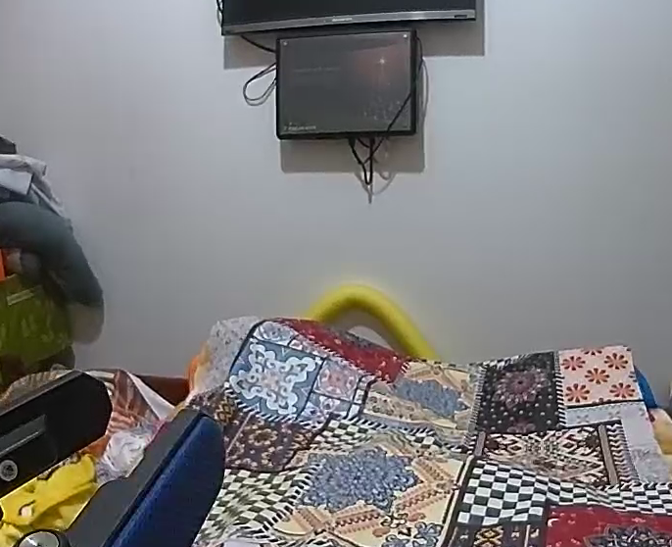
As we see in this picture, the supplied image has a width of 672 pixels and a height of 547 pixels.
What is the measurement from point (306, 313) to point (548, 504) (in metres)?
1.291

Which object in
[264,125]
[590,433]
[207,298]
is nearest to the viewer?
[590,433]

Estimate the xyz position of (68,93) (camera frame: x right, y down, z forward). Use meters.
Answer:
(-0.939, -0.586, 1.862)

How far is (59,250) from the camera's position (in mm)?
1817

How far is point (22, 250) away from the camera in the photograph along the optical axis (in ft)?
5.647

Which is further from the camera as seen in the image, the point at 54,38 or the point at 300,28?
the point at 54,38

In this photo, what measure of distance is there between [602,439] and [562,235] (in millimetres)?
908

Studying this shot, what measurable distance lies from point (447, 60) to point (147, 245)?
3.560 feet

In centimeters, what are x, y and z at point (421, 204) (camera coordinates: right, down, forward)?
(23.7, -19.3, 167.1)

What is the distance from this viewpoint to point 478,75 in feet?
5.114

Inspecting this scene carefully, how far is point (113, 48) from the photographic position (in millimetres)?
1795

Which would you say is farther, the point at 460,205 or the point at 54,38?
the point at 54,38

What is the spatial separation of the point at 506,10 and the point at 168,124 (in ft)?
3.469

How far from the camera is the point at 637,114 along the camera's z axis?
1475 mm

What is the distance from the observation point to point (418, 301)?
1.730 meters

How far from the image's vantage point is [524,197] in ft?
5.243

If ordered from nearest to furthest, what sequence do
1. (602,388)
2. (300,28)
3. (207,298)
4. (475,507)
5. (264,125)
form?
1. (475,507)
2. (602,388)
3. (300,28)
4. (264,125)
5. (207,298)

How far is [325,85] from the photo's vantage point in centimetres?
158.9

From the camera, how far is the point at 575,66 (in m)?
1.489

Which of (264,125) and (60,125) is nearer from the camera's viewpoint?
(264,125)

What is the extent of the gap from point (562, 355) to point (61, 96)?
5.812 feet

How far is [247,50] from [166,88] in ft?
0.956

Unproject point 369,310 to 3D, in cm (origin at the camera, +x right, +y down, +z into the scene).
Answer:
(9.6, 10.5, 173.3)
